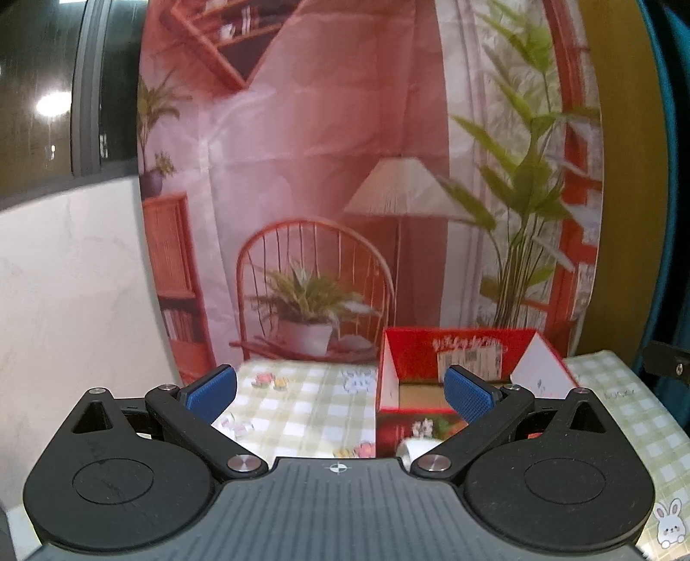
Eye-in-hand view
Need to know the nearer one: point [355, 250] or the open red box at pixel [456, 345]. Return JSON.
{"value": "open red box at pixel [456, 345]"}
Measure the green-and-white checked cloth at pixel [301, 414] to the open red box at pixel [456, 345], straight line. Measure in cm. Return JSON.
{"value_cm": 30.7}
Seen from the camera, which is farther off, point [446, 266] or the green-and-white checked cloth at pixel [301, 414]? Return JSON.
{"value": "point [446, 266]"}
